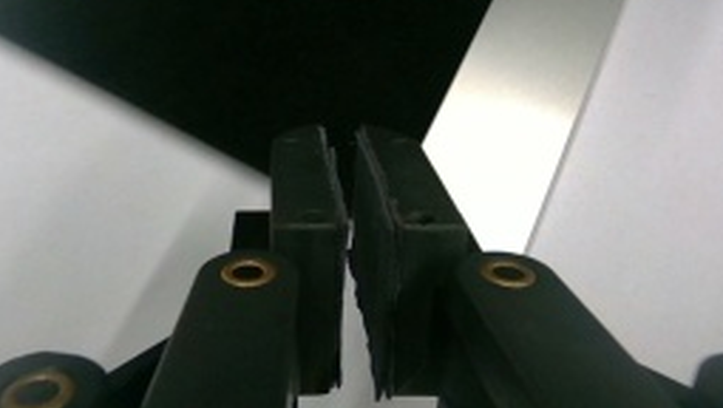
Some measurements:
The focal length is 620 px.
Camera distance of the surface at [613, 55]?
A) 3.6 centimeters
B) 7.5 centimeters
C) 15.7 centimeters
C
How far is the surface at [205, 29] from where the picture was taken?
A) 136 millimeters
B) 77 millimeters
A
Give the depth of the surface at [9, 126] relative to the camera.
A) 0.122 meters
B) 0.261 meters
A
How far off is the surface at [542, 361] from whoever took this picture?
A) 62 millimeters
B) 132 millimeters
A
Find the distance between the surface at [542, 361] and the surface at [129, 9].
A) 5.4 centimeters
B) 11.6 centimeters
B
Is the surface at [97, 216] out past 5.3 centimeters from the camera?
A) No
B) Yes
B
